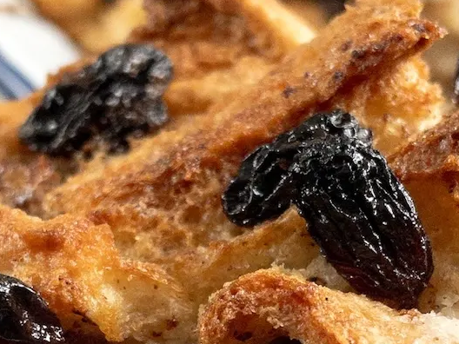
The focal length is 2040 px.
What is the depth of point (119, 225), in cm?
19.5
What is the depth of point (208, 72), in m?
0.220
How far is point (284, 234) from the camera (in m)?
0.191
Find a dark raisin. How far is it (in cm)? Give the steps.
Position in the image: (364, 221)
Edge pixels: (317, 148), (415, 303)
Apparent span = sqrt((415 - 317)**2 + (303 - 148)**2) = 183 px
Real span ~ 1.6 cm
Distance from the camera = focal length * real span / apparent span = 2040 * 1.6 / 183 = 17.8 cm
